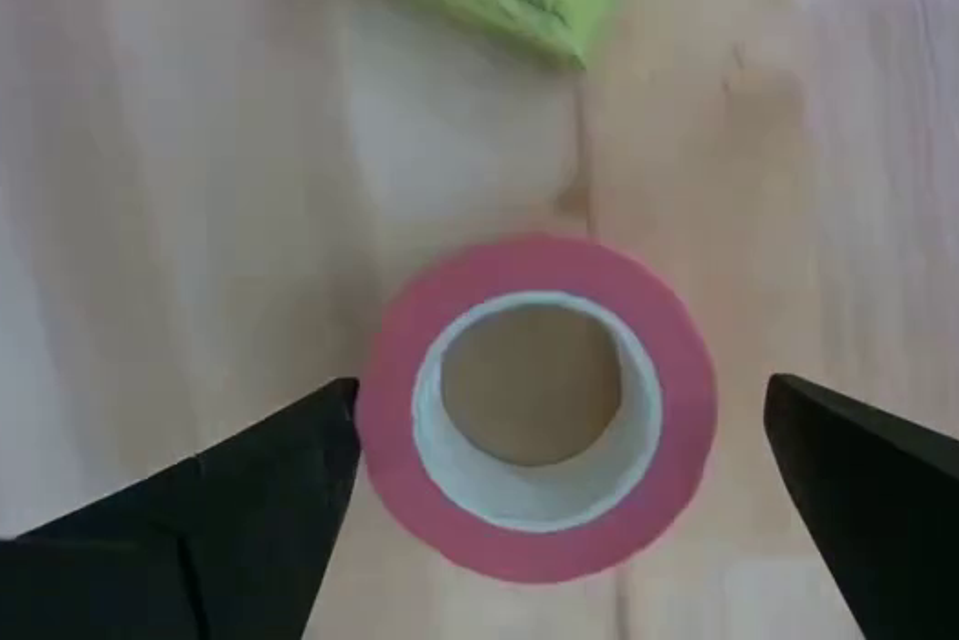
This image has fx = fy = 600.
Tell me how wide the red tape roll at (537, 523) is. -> 6.0 centimetres
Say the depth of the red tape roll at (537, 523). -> 10.6 centimetres
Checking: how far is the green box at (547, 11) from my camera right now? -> 10.6 centimetres
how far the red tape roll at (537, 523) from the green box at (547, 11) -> 9.2 centimetres
